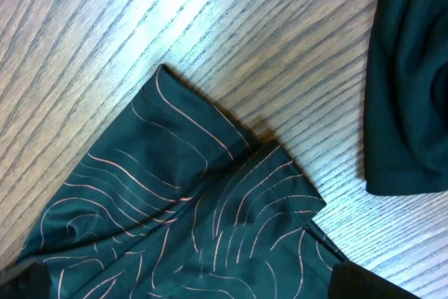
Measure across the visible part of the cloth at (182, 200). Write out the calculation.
Actual size: about 18.5 cm
Endpoints: (50, 200), (324, 200)
Size in the image = 324 - 50 = 274 px
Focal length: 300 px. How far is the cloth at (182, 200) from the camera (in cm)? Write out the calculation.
Depth = focal length * actual size / size in the image = 300 * 18.5 / 274 = 20.3 cm
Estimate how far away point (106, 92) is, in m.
0.18
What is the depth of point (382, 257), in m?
0.21
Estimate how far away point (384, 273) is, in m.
0.21
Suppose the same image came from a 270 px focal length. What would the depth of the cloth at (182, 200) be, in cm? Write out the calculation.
Depth = focal length * actual size / size in the image = 270 * 18.5 / 274 = 18.2 cm
